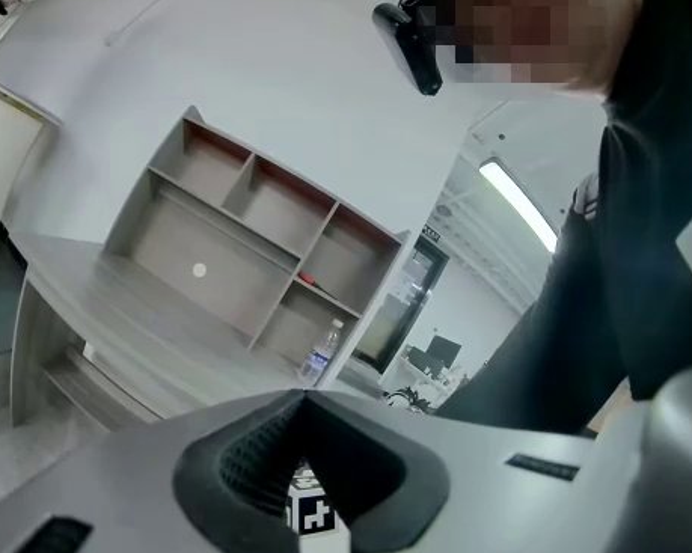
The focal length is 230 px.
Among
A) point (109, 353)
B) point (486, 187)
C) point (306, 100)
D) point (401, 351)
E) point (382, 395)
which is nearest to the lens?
point (109, 353)

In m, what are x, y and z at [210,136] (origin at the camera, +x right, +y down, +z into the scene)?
(-0.438, -0.486, 0.613)

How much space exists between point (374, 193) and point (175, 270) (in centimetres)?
78.6

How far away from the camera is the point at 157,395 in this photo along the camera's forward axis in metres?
0.291

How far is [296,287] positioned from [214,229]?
0.352 meters

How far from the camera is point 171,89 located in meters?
0.625

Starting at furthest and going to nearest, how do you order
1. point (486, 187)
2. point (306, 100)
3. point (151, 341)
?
point (486, 187) > point (306, 100) > point (151, 341)

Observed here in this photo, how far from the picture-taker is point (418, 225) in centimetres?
89.1

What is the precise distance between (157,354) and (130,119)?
1.023m

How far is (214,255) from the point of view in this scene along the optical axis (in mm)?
700

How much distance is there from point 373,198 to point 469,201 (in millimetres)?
2304

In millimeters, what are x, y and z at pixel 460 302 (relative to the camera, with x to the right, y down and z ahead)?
(1975, 425, 3806)

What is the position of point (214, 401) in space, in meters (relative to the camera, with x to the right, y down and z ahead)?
(-0.229, 0.229, 0.332)

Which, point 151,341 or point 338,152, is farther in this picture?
point 338,152

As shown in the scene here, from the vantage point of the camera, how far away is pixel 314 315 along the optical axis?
0.787 meters

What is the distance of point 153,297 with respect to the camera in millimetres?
507

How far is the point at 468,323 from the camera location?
3.838 m

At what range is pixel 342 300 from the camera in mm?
809

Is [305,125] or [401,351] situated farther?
[401,351]

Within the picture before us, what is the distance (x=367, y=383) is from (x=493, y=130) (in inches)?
140.39

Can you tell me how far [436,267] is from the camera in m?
3.830

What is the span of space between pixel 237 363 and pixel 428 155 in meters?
1.037

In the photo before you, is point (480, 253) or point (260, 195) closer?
point (260, 195)
